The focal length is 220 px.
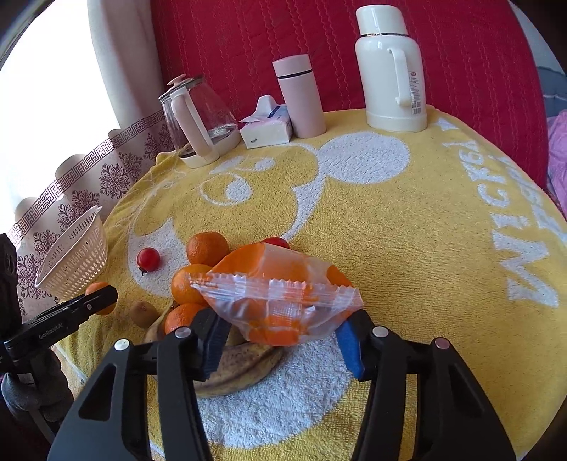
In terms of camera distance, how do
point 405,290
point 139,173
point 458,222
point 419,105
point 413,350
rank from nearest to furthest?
point 413,350 < point 405,290 < point 458,222 < point 419,105 < point 139,173

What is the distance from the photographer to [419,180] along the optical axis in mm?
208

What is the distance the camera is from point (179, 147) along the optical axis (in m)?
0.42

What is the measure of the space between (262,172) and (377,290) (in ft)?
0.73

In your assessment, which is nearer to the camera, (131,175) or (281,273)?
(281,273)

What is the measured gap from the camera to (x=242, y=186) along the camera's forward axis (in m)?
0.29

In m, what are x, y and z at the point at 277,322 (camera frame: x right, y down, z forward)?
(-0.002, 0.038, 0.087)

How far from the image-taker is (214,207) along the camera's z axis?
0.936ft

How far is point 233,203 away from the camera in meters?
0.28

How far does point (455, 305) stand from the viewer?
10.9cm

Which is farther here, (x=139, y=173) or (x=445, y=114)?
(x=139, y=173)

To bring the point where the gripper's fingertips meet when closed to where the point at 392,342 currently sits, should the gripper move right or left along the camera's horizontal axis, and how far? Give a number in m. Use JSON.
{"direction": "right", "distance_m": 0.042}

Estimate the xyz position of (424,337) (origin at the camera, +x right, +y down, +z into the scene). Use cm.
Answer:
(8.9, 6.6, 10.5)

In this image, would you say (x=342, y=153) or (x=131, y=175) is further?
(x=131, y=175)

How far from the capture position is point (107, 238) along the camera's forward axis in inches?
12.48

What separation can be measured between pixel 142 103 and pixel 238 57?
44.4 centimetres

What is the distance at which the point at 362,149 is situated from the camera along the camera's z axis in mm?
276

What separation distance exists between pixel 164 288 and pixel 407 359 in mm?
221

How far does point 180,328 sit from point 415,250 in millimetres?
169

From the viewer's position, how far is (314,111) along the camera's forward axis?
34.6 centimetres

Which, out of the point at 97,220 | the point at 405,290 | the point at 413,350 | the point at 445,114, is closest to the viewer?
the point at 413,350

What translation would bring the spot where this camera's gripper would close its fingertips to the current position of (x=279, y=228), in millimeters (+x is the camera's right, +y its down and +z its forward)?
(-4, -42, 88)

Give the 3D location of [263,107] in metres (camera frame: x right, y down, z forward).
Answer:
(-0.040, -0.273, 0.416)

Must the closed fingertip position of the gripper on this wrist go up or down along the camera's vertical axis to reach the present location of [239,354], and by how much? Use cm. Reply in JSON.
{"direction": "down", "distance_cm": 3.6}

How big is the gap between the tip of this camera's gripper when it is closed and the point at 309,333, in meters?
0.04

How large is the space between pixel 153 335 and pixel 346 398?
0.471ft

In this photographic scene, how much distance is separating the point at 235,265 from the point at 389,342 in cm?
7.2
